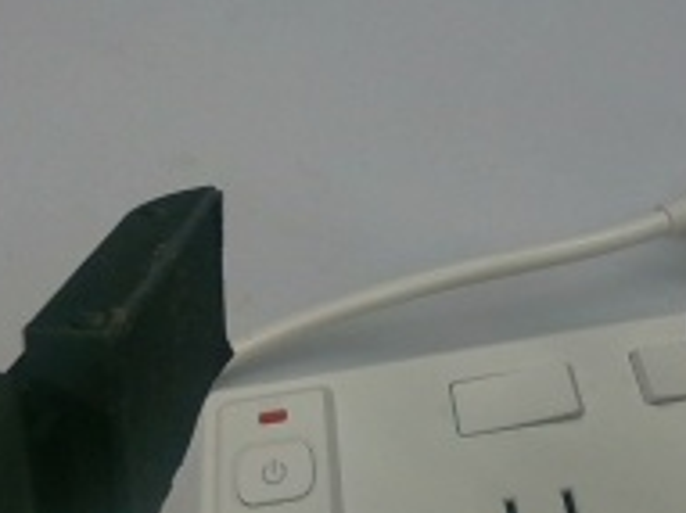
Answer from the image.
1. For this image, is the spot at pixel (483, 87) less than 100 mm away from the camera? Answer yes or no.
no
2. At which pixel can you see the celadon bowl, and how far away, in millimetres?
I don't see the celadon bowl anywhere in the frame.
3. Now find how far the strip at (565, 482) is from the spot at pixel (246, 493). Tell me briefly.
About 72 mm, straight-line.
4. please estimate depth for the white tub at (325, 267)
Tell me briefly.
No white tub in view, so I can't say.
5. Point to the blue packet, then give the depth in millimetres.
I'd need a view that shows the blue packet, and this one doesn't.
